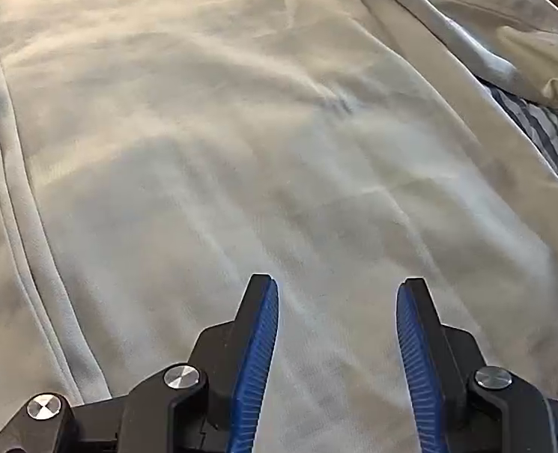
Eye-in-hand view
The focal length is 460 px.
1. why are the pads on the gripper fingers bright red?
They're not red, they're blue.
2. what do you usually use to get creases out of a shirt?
An iron or a steamer.
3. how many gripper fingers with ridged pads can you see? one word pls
Two
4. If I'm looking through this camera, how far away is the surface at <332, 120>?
About 25.0 cm.
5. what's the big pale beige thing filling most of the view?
It's a piece of fabric with some creases and seams.
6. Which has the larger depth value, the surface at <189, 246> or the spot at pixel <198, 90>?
The spot at pixel <198, 90>.
